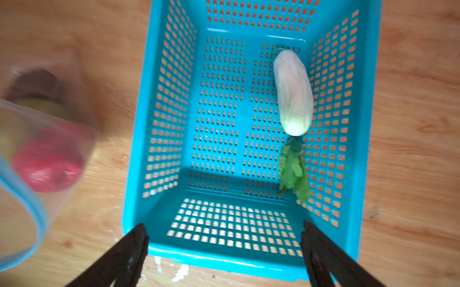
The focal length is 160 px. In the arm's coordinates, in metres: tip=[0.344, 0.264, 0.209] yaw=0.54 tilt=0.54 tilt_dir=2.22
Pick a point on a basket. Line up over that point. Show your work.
Basket: pixel (209, 138)
Going straight down, the gripper lands at: (229, 177)
Gap right in the picture ≈ -0.036 m
Gap up in the picture ≈ 0.065 m
Picture right, in the arm's axes = (cos(yaw), sin(yaw)) = (cos(0.54), sin(0.54)) = (0.858, 0.514)
Picture up, in the arm's axes = (-sin(yaw), cos(yaw)) = (-0.514, 0.858)
Move = gap right * picture right + gap up * picture up = -0.036 * (0.858, 0.514) + 0.065 * (-0.514, 0.858) = (-0.064, 0.037) m
Target = tip + move = (0.344, 0.264) + (-0.064, 0.037) = (0.280, 0.301) m
Length of the move = sqrt((-0.064)^2 + 0.037^2) = 0.074 m
Lined up before the move (within 0.02 m)? 0.074 >= 0.02, so no
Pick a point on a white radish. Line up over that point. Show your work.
White radish: pixel (291, 77)
Going straight down, the gripper lands at: (229, 177)
Gap right in the picture ≈ 0.094 m
Gap up in the picture ≈ 0.147 m
Picture right, in the arm's axes = (cos(yaw), sin(yaw)) = (cos(0.54), sin(0.54)) = (0.858, 0.514)
Picture up, in the arm's axes = (-sin(yaw), cos(yaw)) = (-0.514, 0.858)
Move = gap right * picture right + gap up * picture up = 0.094 * (0.858, 0.514) + 0.147 * (-0.514, 0.858) = (0.005, 0.174) m
Target = tip + move = (0.344, 0.264) + (0.005, 0.174) = (0.349, 0.438) m
Length of the move = sqrt(0.005^2 + 0.174^2) = 0.174 m
Lined up before the move (within 0.02 m)? 0.174 >= 0.02, so no
